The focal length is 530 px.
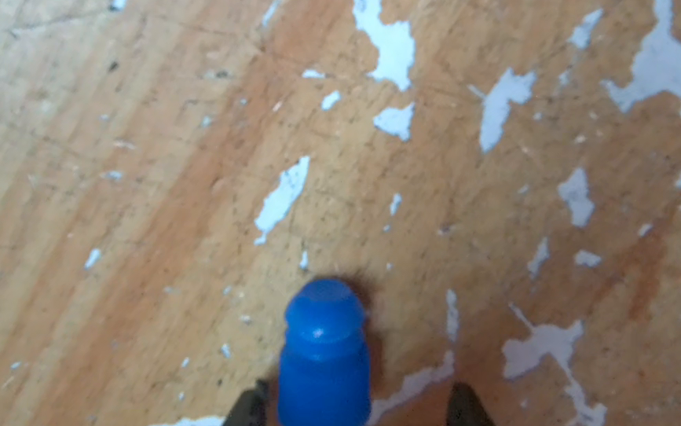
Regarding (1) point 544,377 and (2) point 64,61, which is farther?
(1) point 544,377

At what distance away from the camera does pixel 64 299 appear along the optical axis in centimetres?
10.1

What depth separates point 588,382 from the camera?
11.2 centimetres

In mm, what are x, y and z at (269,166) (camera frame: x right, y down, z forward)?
(-12, -8, 92)

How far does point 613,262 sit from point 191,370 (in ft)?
0.270

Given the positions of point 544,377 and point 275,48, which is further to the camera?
point 544,377

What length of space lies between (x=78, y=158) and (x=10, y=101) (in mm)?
13

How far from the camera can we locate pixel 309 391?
0.314 ft

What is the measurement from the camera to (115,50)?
8.3 cm

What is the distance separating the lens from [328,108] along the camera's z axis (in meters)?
0.088

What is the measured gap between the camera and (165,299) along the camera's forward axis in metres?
0.101

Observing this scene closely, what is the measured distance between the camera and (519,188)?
95mm

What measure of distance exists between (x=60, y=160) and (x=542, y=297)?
0.090m

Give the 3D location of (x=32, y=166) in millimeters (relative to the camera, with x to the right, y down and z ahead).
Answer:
(-52, -8, 90)

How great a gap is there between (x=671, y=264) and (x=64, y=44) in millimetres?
115

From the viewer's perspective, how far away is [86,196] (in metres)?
0.093
